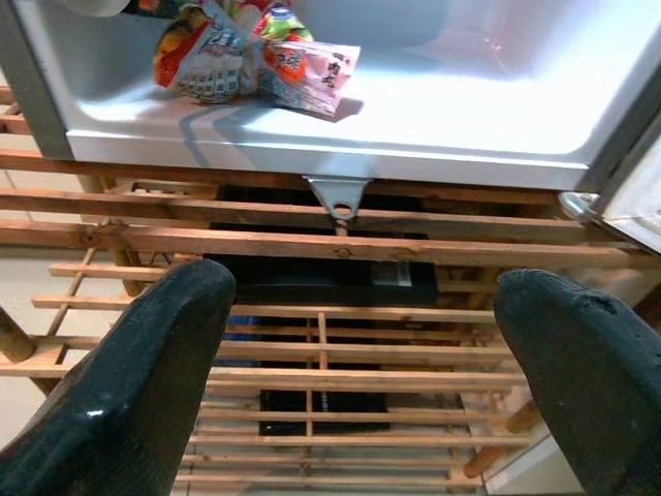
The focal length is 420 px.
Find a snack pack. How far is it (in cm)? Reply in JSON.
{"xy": [210, 59], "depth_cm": 27.2}
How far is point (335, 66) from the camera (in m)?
0.287
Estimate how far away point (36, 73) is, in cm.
25.0
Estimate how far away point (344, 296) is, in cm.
44.6
